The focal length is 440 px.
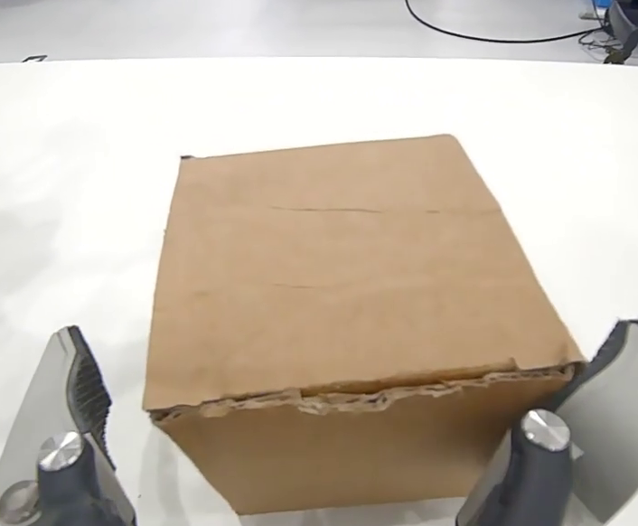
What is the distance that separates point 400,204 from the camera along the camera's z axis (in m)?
0.11

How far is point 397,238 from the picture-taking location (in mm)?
103

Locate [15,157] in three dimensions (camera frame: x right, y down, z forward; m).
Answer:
(-0.203, -0.069, 0.287)

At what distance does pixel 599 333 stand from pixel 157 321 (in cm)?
17.6

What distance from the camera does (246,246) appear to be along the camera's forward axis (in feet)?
0.34

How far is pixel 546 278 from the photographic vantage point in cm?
20.0

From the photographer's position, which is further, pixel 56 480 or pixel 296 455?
pixel 296 455

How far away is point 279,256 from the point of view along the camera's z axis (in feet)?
0.33

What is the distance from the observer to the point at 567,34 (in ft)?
6.57

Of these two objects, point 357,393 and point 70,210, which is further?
point 70,210

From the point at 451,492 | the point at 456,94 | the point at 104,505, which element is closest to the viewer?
the point at 104,505

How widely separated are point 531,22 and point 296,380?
255.0 cm

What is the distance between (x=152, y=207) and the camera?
245 millimetres

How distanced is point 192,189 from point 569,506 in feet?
0.35

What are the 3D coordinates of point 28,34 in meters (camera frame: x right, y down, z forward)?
(-1.608, -1.252, 2.407)

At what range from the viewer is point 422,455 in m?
0.10

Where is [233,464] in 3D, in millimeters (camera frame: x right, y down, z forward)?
(-22, 49, 101)

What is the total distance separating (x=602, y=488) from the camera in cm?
6.9

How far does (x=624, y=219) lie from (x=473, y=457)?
181 mm

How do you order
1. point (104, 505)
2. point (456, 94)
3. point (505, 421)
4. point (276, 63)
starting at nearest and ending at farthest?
point (104, 505) < point (505, 421) < point (456, 94) < point (276, 63)

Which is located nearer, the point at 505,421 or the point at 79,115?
the point at 505,421

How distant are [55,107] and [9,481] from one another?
330mm
